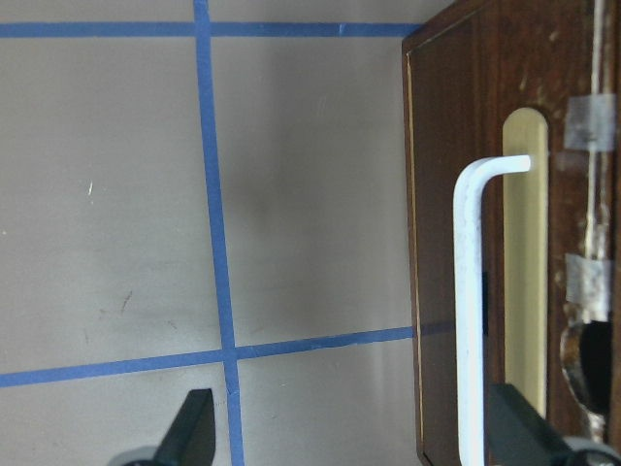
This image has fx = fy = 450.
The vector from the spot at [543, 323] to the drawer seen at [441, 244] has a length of 11.6 centimeters.
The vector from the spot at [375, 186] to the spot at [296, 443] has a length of 21.9 centimeters.
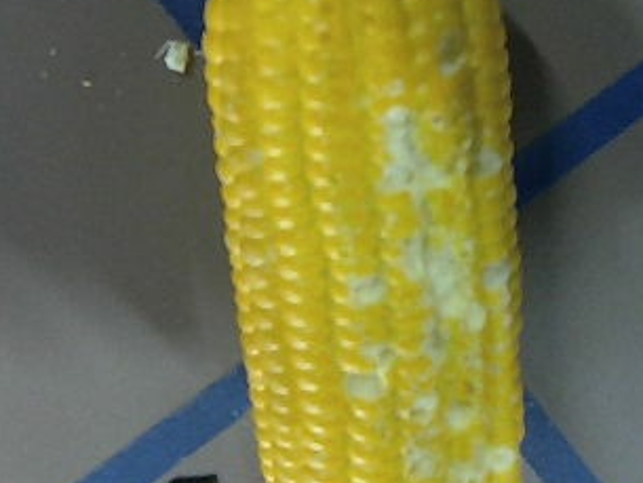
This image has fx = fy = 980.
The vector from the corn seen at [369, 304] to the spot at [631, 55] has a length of 8.1 centimeters.
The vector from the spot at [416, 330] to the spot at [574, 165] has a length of 6.2 centimeters.
